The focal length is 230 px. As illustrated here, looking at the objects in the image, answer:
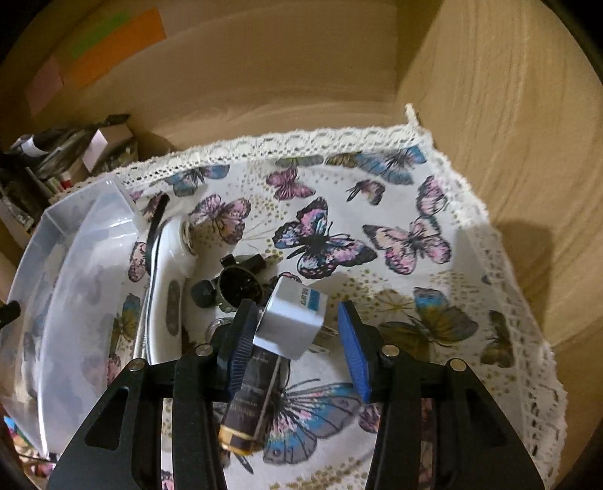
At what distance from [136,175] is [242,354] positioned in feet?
0.994

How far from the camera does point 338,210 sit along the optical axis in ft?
0.659

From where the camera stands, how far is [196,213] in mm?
224

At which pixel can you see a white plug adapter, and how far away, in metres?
(292,320), 0.109 metres

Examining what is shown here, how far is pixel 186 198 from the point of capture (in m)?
0.242

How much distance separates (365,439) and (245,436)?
0.067 meters

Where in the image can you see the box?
(75,271)

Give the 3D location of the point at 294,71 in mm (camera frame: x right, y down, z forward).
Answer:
(-1, -241, 246)

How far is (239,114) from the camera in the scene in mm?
295

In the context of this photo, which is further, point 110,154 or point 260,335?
point 110,154

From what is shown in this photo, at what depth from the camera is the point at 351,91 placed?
0.266 meters

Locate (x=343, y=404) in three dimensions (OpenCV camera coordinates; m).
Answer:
(0.027, 0.087, 0.109)

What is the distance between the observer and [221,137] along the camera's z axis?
0.322 metres

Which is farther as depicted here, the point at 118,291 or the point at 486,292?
the point at 118,291

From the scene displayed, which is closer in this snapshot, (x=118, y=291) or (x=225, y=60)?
(x=118, y=291)

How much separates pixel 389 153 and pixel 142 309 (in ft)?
0.963

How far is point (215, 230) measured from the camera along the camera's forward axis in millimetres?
206

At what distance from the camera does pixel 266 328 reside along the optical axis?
0.112 metres

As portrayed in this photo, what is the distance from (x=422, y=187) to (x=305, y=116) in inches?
7.78
